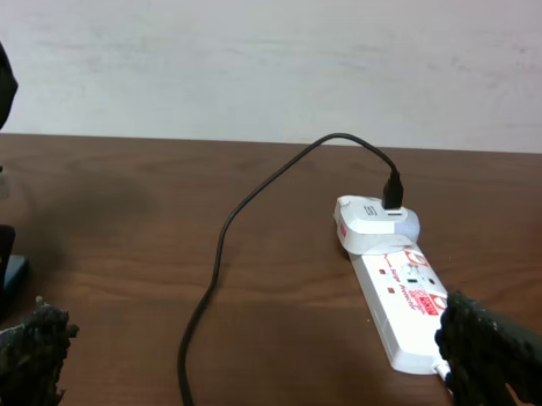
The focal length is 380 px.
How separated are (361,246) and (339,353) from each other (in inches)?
3.90

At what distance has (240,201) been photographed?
1.505 ft

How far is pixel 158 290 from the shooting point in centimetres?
32.3

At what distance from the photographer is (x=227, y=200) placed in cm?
45.9

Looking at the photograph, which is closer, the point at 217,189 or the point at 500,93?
the point at 217,189

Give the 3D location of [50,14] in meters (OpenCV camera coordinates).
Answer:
(-0.306, -0.262, 0.494)

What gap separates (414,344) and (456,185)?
0.330 metres

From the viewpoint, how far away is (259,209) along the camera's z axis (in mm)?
447

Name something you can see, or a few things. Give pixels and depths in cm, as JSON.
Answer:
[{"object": "socket", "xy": [403, 300], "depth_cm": 29.9}, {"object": "charger", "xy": [372, 223], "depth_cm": 33.8}]

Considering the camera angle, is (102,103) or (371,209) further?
(102,103)

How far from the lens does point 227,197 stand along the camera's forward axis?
46.4cm

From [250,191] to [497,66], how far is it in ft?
1.374

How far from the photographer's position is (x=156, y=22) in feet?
1.674

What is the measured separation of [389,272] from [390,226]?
41mm

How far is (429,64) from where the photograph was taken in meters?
0.570

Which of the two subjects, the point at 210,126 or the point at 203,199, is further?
the point at 210,126

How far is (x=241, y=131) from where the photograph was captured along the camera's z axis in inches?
23.80

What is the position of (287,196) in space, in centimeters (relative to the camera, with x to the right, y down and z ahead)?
(2.0, -0.9, 47.7)
